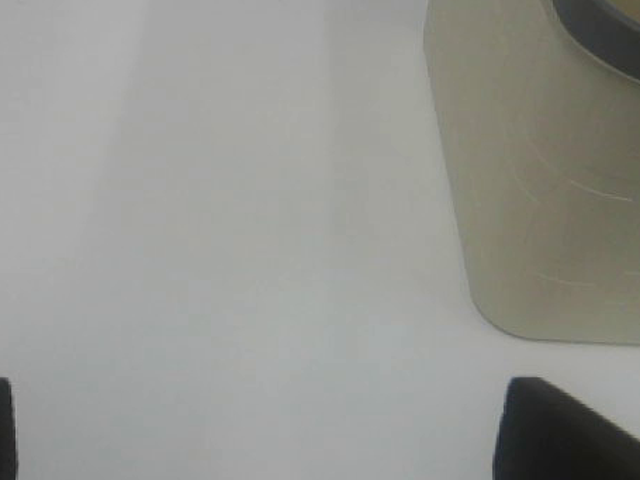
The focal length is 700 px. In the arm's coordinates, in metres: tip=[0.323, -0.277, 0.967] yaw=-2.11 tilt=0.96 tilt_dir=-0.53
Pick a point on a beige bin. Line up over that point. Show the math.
Beige bin: pixel (573, 185)
Spot straight below the gripper: below the picture
Offset right in the picture ~ 0.139 m
Offset up in the picture ~ 0.150 m
Picture right, in the arm's axes = (cos(yaw), sin(yaw)) = (cos(-2.11), sin(-2.11)) = (-0.513, -0.858)
Picture up, in the arm's axes = (-sin(yaw), cos(yaw)) = (0.858, -0.513)
Move = offset right * picture right + offset up * picture up = 0.139 * (-0.513, -0.858) + 0.150 * (0.858, -0.513) = (0.057, -0.196) m
New position = tip + move = (0.323, -0.277) + (0.057, -0.196) = (0.380, -0.473) m
Distance to move = sqrt(0.057**2 + (-0.196)**2) = 0.204 m
Lined up already (within 0.02 m)? 0.204 >= 0.02, so no
